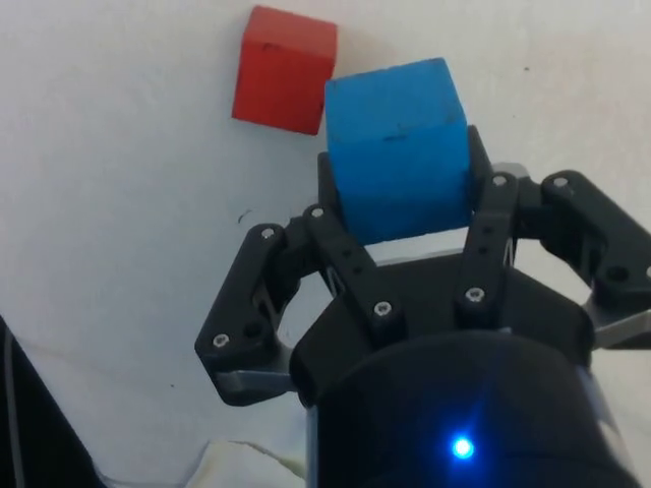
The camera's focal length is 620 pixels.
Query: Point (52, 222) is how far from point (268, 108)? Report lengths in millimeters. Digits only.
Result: 217
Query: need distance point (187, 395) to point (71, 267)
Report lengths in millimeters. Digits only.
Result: 172
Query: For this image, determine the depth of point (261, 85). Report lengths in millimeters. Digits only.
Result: 337
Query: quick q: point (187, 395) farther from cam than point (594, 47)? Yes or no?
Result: yes
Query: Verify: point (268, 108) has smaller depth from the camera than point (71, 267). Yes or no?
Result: yes
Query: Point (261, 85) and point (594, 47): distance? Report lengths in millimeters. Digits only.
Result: 197
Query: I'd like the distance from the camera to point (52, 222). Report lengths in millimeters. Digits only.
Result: 465
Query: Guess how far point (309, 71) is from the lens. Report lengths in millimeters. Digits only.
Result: 330
